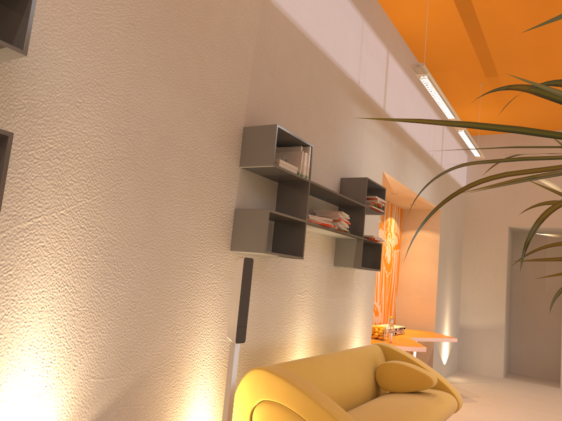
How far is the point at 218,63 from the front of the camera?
9.55 feet

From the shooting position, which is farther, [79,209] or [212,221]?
[212,221]

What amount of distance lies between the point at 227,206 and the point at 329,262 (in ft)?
4.95

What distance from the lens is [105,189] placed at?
223 cm

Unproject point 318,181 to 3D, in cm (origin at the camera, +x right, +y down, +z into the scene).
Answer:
(31, -24, 404)

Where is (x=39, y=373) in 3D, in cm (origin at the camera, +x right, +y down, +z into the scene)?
(-97, 65, 197)

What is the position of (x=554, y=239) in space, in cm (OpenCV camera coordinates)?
(502, 53, 903)

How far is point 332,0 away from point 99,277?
10.4ft

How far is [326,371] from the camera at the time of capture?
3.36m

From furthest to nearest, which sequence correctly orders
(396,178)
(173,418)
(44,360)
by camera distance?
(396,178) → (173,418) → (44,360)

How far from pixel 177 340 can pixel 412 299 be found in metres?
5.61

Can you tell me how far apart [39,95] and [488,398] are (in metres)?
6.71

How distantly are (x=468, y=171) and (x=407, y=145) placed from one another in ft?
12.0

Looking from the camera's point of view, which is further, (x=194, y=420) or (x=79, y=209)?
(x=194, y=420)

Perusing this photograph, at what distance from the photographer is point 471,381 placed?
25.6 ft

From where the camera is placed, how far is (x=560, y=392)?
7576 millimetres

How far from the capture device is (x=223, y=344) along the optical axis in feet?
9.79

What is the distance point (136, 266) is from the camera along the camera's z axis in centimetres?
239

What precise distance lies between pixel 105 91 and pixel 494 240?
805cm

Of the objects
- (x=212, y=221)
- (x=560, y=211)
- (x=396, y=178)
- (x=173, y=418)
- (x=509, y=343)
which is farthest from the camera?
(x=509, y=343)

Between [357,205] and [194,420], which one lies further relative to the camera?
[357,205]

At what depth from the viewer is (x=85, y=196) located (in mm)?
2142

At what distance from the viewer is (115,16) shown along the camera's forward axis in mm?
2264
